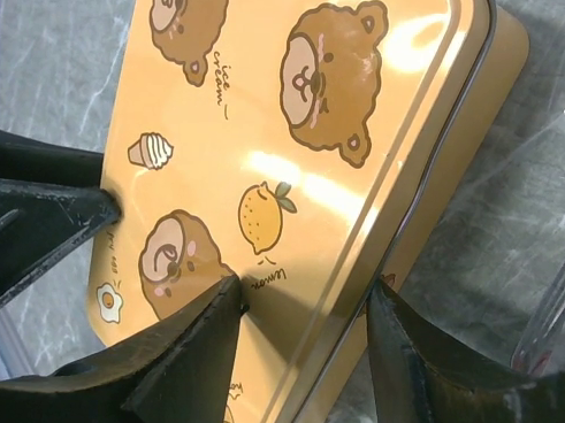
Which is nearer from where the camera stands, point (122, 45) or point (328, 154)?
point (328, 154)

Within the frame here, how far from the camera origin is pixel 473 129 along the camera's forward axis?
0.418 feet

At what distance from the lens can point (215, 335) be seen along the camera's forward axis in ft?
0.370

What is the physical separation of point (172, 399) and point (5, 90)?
0.532 metres

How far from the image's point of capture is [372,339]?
125mm

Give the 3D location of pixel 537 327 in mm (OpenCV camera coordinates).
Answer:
(80, 36, 133)

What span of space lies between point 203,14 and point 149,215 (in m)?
0.074

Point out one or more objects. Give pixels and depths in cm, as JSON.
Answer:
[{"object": "tin", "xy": [310, 108], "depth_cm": 12.1}]

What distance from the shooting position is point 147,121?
16.7cm

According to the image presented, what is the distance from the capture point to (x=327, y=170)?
4.73 inches

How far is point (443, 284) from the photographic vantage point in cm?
15.5

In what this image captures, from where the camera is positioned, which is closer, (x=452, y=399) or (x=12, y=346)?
(x=452, y=399)

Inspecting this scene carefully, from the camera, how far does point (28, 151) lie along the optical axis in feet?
0.663

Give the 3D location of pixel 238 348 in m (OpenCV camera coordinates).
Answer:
(-0.015, 0.047, 0.153)

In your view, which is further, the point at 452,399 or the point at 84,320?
the point at 84,320

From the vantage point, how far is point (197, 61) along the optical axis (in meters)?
0.147

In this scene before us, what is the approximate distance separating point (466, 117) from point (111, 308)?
6.45 inches

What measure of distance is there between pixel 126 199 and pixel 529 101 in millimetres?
148
